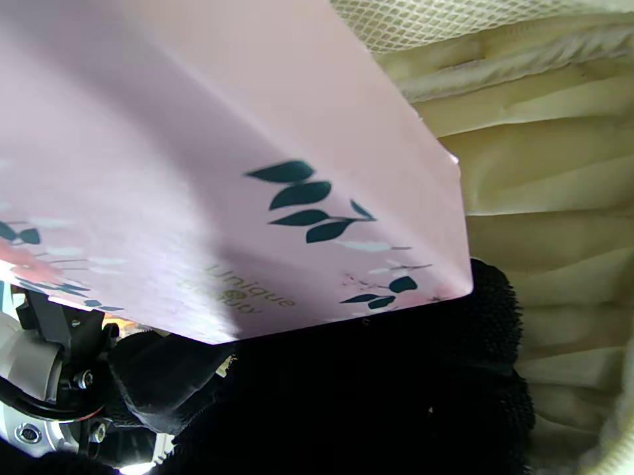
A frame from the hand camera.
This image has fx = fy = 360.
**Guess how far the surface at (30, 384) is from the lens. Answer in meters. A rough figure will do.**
About 0.17 m.

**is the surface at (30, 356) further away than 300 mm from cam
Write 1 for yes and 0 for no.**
0

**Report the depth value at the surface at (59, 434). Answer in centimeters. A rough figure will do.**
About 17 cm.

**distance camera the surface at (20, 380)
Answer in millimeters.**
About 170 mm.

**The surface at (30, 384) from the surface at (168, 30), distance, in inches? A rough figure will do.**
About 8 in.

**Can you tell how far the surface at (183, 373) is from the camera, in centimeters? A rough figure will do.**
About 14 cm.

